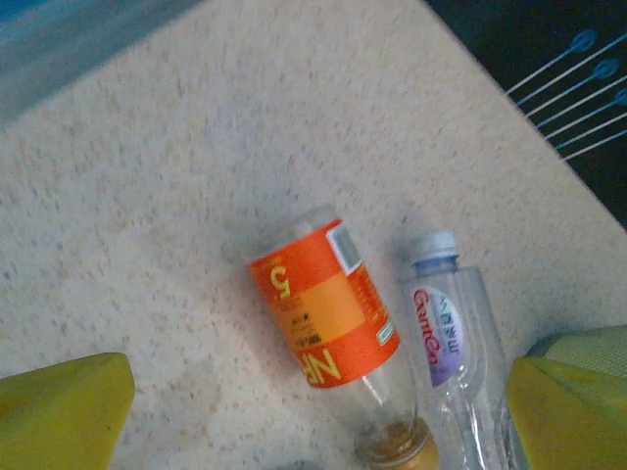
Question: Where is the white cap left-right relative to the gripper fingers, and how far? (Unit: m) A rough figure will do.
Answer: 0.08 to the right

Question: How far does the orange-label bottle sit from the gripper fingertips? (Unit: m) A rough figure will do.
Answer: 0.09

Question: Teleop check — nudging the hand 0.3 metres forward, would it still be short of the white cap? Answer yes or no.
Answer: no

